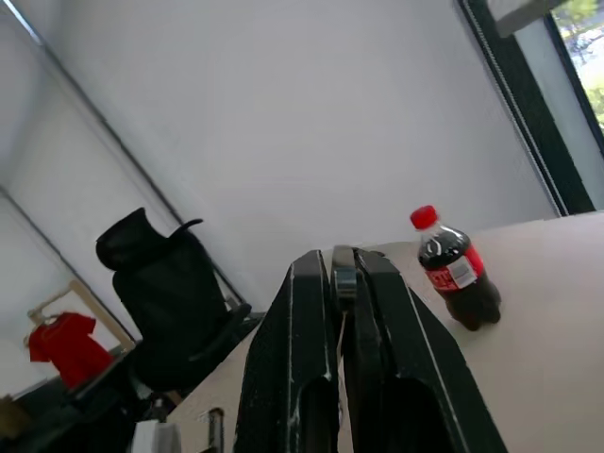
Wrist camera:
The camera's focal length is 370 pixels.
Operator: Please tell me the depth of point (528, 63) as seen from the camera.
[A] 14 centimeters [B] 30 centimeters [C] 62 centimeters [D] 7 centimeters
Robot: C
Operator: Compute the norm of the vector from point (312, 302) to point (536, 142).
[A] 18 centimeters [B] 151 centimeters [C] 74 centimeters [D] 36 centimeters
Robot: C
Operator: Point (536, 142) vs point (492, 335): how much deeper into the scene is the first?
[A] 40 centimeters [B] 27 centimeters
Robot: B
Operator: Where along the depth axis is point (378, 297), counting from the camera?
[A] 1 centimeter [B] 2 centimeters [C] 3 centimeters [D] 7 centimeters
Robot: D
